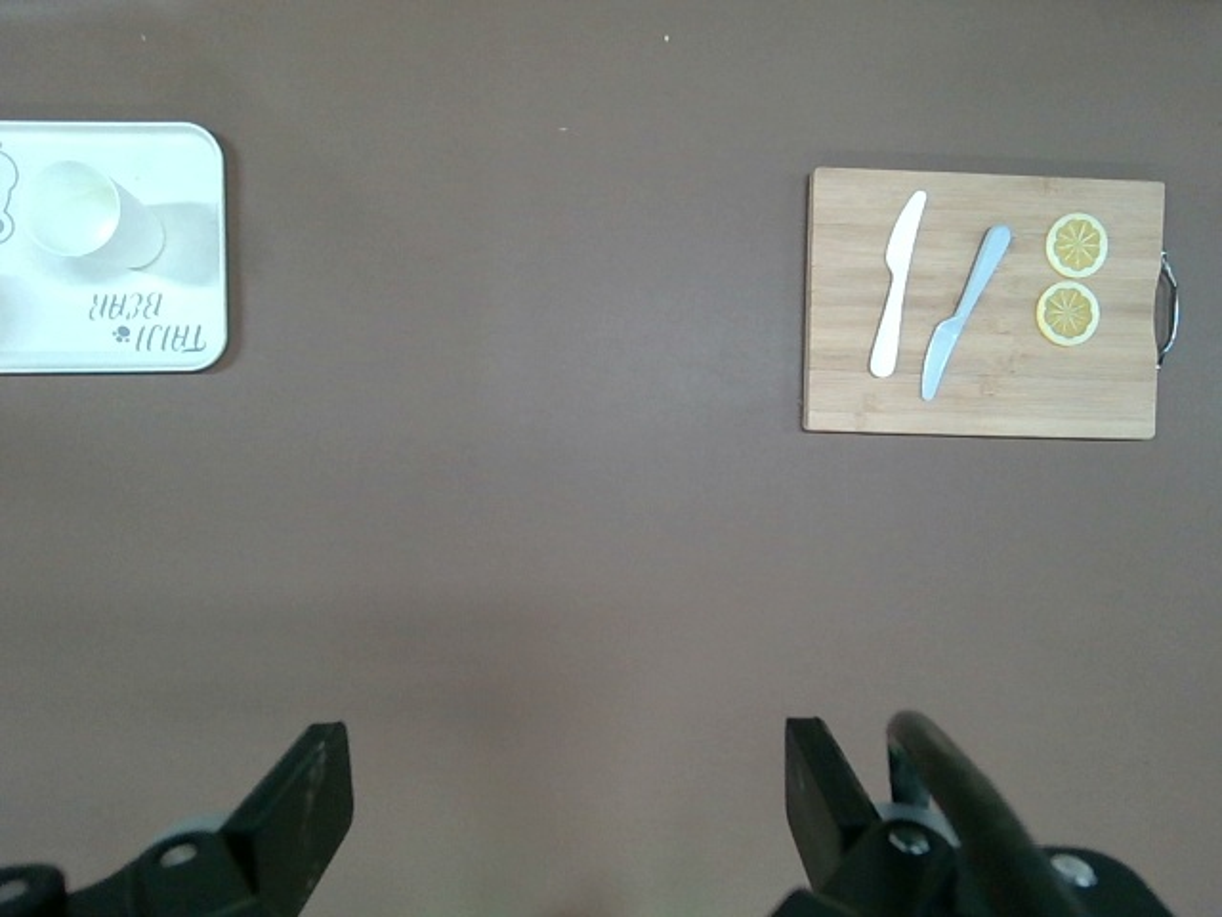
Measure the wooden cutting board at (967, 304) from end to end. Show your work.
True size ≈ 32.4 cm
Endpoints: (809, 299), (1154, 310)
Size in the image = √((1154 - 809)² + (310 - 299)²) = 345 px
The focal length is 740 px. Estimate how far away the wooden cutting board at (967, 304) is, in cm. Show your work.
Depth = focal length × true size / size in the image = 740 × 32.4 / 345 = 69.5 cm
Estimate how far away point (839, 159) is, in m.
0.681
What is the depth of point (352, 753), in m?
0.675
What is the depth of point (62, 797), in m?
0.668
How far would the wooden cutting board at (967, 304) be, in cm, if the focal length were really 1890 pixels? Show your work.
Depth = focal length × true size / size in the image = 1890 × 32.4 / 345 = 177.5 cm
